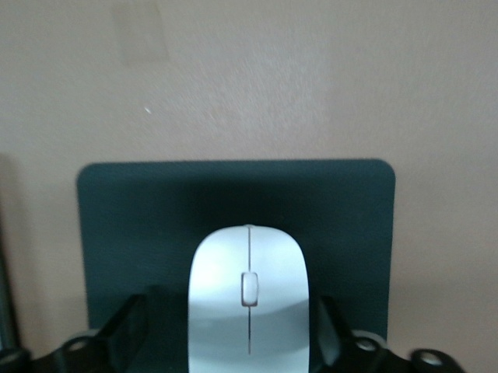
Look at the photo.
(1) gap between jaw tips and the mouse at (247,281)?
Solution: Around 29 mm.
